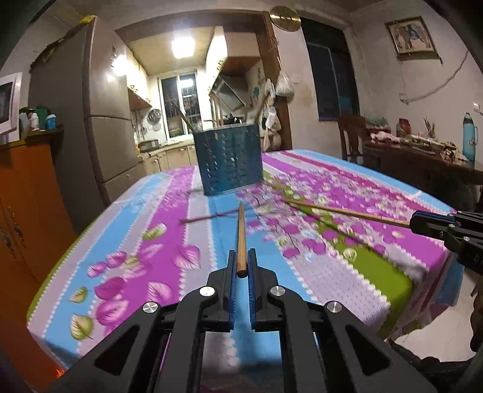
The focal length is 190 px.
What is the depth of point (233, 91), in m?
2.116
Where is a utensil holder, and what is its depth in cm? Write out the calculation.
Location: (229, 160)
Edges: (198, 165), (261, 152)
Apparent size = √((261 - 198)² + (165 - 152)²) = 64 px
True size ≈ 14.0 cm
Distance = focal length × true size / apparent size = 190 × 14.0 / 64 = 41.6 cm
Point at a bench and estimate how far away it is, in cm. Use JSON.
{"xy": [145, 212], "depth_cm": 36.9}
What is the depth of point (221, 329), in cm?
6.7
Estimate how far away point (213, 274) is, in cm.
9.8
